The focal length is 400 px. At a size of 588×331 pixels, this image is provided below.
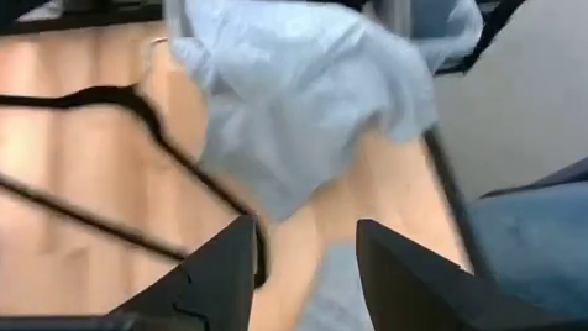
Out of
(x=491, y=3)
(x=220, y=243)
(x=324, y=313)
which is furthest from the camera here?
(x=491, y=3)

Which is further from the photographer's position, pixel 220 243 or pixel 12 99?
pixel 12 99

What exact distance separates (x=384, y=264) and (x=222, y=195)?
0.342 metres

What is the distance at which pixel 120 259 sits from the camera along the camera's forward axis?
1.235 ft

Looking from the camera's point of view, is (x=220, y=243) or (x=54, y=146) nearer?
(x=220, y=243)

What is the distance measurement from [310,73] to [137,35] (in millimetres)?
245

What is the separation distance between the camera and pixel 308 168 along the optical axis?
421 mm

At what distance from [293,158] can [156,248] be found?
165 millimetres

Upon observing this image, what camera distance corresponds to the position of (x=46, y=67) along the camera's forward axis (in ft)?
1.500

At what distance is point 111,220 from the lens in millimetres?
391

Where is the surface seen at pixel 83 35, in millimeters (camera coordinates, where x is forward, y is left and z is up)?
(482, 263, 163)

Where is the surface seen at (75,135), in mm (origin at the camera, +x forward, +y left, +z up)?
(425, 240, 33)

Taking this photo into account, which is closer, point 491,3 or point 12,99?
point 12,99

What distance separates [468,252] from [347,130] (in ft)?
0.572

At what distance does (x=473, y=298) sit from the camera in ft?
0.216

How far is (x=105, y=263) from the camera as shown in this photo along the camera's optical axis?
0.373 metres

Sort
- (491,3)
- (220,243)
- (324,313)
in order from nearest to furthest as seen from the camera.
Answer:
(220,243), (324,313), (491,3)

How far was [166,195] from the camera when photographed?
0.409 m

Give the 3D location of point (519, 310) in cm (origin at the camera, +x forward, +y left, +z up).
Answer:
(6.3, -3.4, -2.2)

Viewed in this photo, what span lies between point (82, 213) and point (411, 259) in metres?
0.392

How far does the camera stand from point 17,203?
15.21 inches

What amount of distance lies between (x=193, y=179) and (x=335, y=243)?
0.162 m

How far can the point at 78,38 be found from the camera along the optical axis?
1.570 ft
